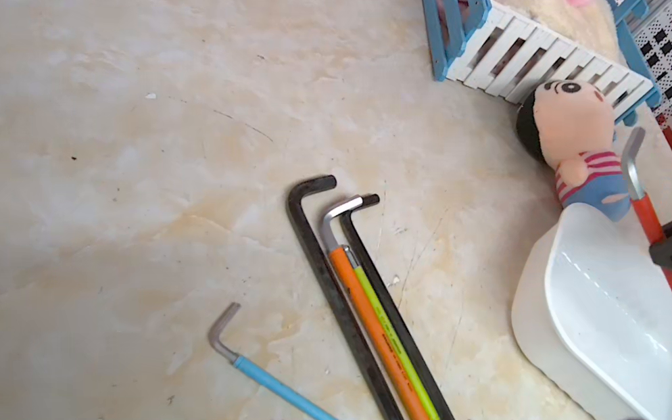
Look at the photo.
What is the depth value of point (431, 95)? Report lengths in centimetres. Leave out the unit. 50.3
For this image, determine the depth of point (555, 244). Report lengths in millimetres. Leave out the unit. 372
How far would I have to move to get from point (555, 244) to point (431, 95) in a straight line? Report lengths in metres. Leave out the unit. 0.217
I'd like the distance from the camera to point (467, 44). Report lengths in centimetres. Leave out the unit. 47.6
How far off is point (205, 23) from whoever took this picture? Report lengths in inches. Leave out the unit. 16.7
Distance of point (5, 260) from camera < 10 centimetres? No.
